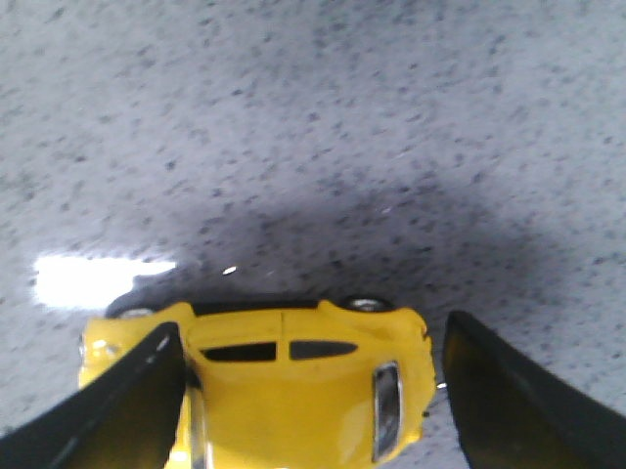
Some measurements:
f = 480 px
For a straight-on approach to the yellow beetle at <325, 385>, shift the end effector 0.1 cm to the right and 0.4 cm down.
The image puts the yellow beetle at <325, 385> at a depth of 11.2 cm.
